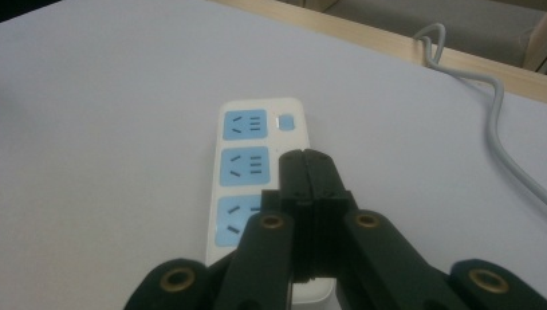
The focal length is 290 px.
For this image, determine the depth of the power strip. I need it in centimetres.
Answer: 20.6 centimetres or so.
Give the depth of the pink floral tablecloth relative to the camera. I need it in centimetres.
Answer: The camera can't see the pink floral tablecloth from here.
